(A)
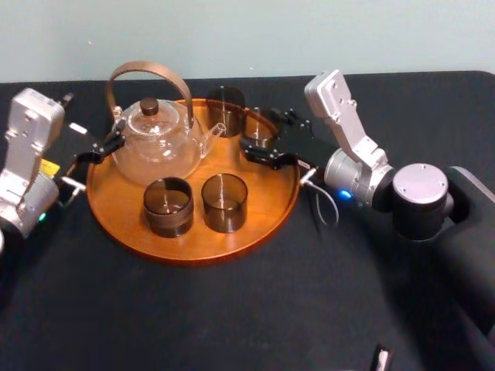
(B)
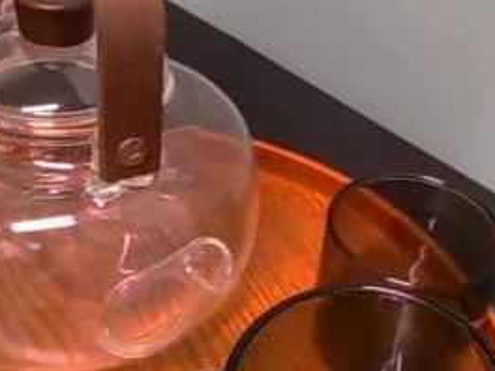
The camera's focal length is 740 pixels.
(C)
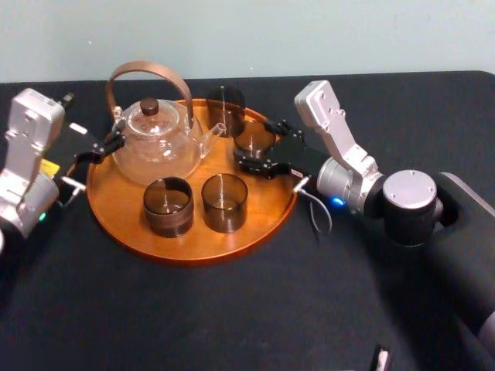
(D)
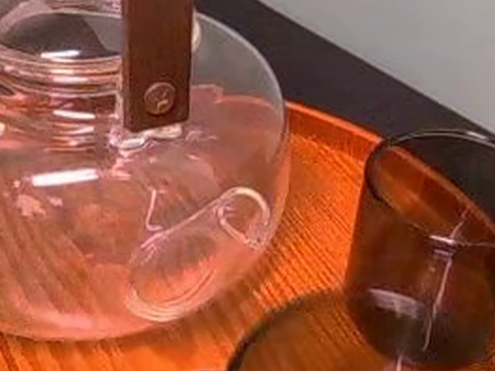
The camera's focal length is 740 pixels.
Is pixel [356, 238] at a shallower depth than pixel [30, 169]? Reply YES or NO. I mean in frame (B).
NO.
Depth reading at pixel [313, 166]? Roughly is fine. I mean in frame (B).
37 cm.
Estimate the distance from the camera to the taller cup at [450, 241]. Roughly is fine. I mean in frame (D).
The camera is 22 cm from the taller cup at [450, 241].
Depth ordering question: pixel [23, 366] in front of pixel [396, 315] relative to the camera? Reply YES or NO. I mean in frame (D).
NO.
